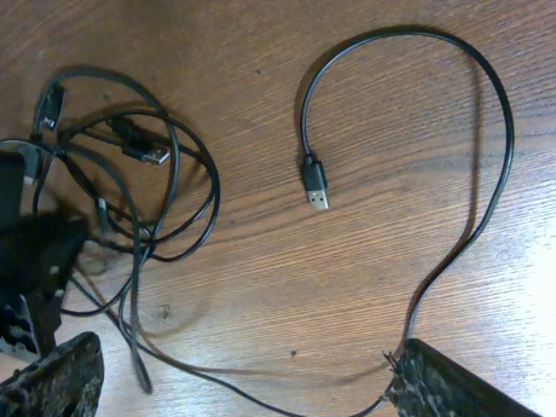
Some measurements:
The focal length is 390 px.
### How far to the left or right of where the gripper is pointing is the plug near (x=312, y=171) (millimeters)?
right by 34

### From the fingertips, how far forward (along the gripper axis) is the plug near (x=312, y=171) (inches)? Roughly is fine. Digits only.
6

